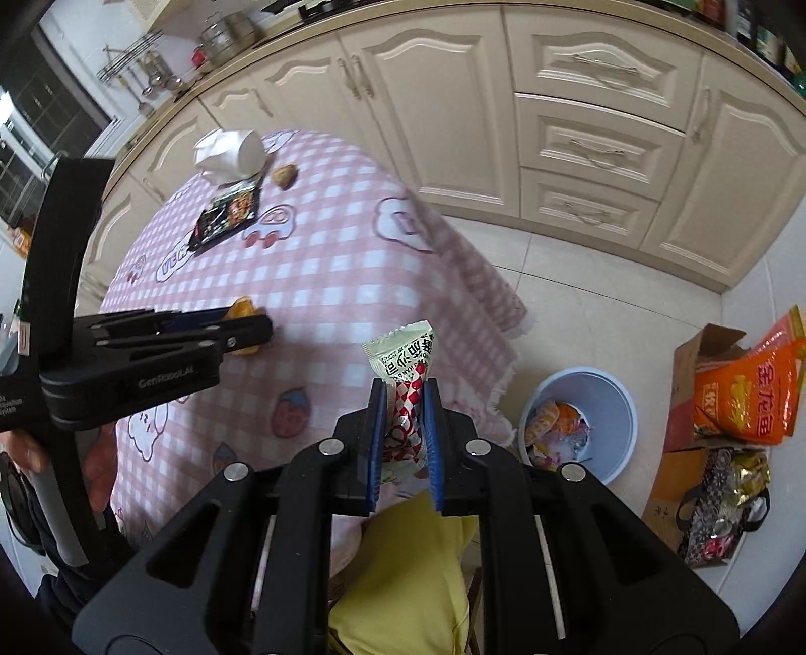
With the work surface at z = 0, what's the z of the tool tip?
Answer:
19 mm.
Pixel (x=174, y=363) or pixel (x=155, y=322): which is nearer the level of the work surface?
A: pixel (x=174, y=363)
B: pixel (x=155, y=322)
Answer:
B
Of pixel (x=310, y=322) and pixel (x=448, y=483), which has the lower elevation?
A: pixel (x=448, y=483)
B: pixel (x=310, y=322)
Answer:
B
